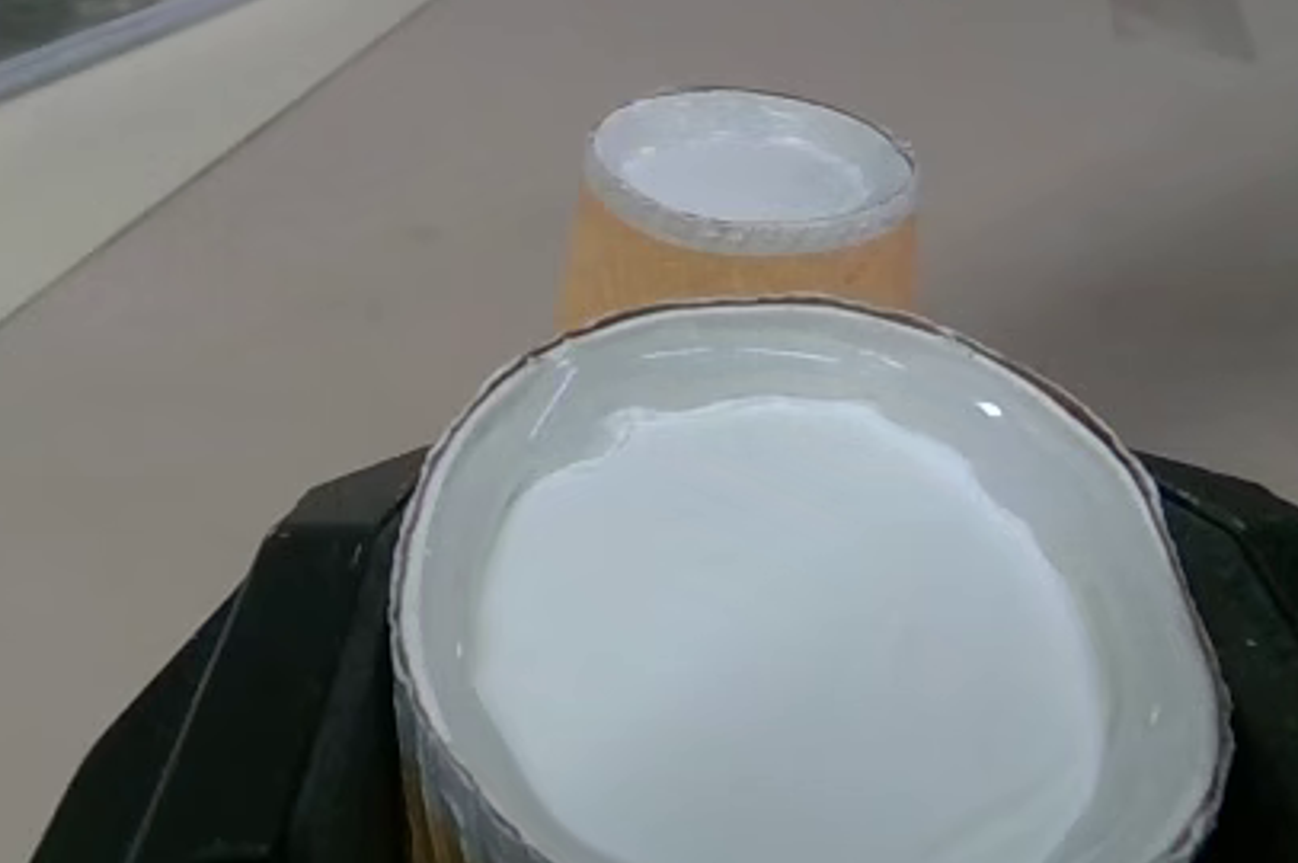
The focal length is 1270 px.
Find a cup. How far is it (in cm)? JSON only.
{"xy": [816, 739], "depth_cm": 7.0}
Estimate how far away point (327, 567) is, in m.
0.07
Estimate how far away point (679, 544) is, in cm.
7.9
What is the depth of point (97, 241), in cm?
33.3
